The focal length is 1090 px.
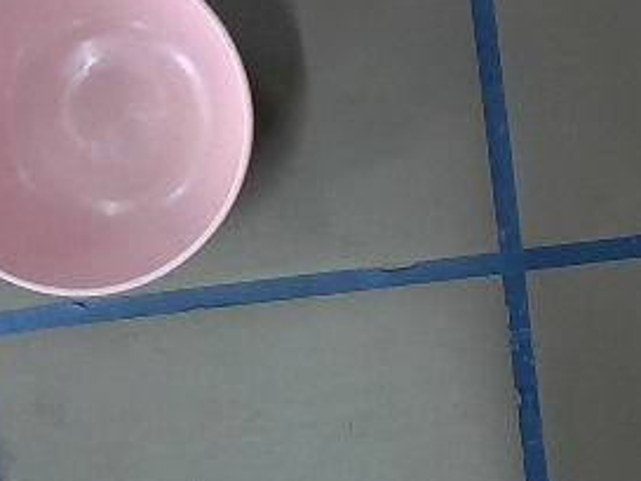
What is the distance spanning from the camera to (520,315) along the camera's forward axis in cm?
47.0

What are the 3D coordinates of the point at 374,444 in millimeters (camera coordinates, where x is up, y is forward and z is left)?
(-90, 486, -24)

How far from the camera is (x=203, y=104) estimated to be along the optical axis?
46.7 cm

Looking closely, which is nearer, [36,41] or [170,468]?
[36,41]

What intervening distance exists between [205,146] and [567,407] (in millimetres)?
192

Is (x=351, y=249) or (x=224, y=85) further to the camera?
(x=351, y=249)

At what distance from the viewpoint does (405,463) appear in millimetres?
485

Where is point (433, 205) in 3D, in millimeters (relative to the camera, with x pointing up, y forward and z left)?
(15, 470, -49)

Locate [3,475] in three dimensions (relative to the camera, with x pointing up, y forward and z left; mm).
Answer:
(-103, 512, 138)

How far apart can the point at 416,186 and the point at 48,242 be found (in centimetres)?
15.3

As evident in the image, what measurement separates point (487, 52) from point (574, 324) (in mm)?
125

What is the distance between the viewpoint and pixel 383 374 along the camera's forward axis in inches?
18.96

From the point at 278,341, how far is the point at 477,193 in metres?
0.11

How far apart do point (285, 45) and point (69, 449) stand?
20.2 cm

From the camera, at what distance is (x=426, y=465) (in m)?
0.48

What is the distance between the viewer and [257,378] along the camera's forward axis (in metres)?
0.49

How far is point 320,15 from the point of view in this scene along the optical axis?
1.532 ft

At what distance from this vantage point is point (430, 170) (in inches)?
18.42

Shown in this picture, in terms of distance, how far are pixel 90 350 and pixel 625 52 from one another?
0.878 ft

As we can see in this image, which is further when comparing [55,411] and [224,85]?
[55,411]

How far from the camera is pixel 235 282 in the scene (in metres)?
0.49
